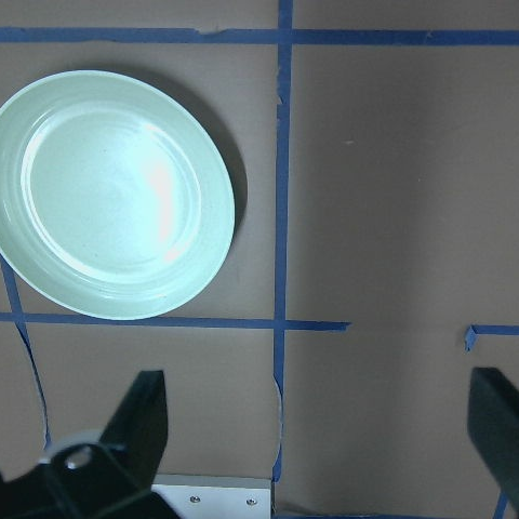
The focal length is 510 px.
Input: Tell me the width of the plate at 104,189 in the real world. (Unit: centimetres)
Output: 20
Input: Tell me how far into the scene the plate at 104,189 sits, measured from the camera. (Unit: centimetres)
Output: 40
